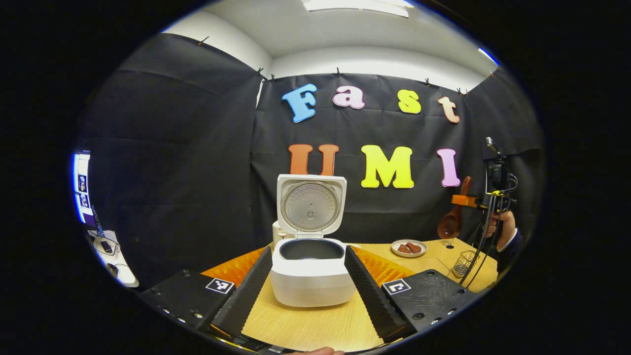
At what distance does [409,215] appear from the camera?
2.801 ft

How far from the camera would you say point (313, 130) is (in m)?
1.005

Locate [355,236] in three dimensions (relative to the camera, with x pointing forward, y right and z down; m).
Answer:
(0.911, 0.250, 0.403)

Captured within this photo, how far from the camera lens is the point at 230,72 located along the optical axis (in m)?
0.728

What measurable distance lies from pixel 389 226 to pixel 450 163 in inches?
26.24

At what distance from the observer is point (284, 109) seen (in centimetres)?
103.9

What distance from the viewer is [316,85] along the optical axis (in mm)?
1004

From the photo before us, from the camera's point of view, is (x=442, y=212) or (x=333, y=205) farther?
(x=442, y=212)

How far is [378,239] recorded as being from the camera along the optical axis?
2.902 ft

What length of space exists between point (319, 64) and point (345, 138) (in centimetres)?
85.2

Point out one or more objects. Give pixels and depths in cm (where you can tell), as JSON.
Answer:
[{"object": "metal mesh chopstick holder", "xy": [463, 263]}, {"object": "white rice cooker", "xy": [311, 276], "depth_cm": 25.6}, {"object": "wooden spoon", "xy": [451, 221]}, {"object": "small plate", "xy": [409, 247], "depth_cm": 64.2}]

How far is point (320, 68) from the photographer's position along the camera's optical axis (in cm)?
100.5

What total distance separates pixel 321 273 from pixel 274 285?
4.64 inches

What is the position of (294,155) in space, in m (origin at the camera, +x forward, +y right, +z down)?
(1.001, -0.139, -0.184)

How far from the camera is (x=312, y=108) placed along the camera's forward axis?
3.307 ft

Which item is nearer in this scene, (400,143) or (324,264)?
(324,264)

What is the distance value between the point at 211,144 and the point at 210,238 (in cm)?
62.1

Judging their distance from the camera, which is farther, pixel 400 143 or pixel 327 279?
pixel 400 143
